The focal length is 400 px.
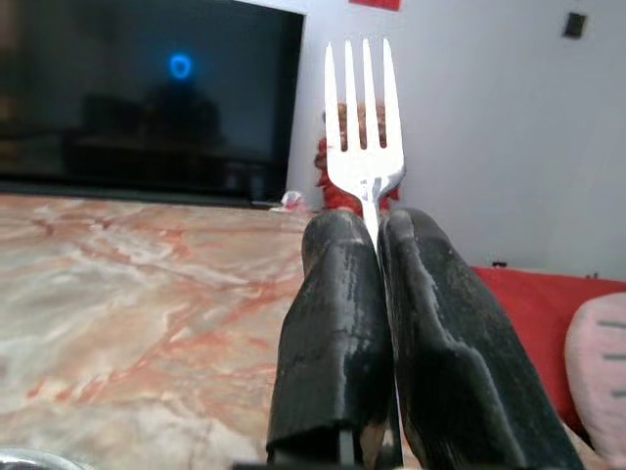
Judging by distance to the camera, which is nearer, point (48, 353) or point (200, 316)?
point (48, 353)

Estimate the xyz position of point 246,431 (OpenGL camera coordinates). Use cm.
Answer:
(-5.2, -16.1, -31.2)

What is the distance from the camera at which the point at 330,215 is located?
0.308 ft

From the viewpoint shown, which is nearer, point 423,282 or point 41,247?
point 423,282

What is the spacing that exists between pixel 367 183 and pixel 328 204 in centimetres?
129.1

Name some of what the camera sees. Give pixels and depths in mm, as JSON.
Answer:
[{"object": "silver fork", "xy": [368, 170], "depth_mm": 119}]

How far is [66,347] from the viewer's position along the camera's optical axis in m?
0.379

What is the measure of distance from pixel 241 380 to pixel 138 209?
0.582 meters

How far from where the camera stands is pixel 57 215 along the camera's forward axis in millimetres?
726

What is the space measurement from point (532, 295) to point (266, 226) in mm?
603

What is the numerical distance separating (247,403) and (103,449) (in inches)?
4.40

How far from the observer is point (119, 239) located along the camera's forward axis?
0.652 metres

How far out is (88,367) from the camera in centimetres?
35.7

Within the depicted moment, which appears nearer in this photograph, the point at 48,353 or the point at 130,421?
the point at 130,421

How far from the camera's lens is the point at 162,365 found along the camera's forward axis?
0.373m

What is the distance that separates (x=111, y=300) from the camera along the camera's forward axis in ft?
1.545

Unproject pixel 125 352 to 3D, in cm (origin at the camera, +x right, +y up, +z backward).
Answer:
(-18.4, -12.0, -38.4)

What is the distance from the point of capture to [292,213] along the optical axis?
3.091ft
